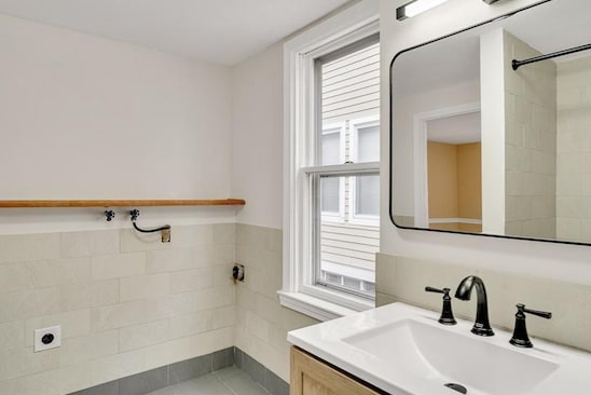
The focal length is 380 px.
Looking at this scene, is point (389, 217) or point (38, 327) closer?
point (389, 217)

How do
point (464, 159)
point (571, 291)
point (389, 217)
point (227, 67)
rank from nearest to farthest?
point (571, 291) → point (464, 159) → point (389, 217) → point (227, 67)

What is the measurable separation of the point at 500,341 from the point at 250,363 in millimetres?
1999

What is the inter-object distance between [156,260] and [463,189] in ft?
6.72

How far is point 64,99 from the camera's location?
2340 millimetres

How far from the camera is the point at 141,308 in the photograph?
2.57 metres

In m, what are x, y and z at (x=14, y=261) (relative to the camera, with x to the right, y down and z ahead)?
(-1.55, 0.35, 2.18)

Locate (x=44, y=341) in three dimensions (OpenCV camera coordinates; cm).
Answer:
(-142, 82, 225)

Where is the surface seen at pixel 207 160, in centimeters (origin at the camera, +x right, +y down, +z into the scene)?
(-66, -28, 290)

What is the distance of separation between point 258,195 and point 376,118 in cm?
107

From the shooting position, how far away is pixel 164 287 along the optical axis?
2.65m

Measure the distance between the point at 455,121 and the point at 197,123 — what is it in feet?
6.55

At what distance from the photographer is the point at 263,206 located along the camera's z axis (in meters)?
2.66

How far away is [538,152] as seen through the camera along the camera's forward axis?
1134mm

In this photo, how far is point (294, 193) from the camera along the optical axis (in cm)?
238

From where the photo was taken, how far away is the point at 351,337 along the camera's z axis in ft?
3.92

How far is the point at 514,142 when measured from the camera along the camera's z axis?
1.19 m

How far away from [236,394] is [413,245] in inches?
66.4

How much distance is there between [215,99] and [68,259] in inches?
57.7

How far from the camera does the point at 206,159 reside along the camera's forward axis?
2892 millimetres

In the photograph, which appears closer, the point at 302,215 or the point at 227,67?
the point at 302,215

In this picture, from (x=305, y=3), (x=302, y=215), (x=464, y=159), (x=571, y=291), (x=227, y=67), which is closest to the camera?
(x=571, y=291)

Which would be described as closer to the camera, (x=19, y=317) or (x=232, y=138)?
(x=19, y=317)
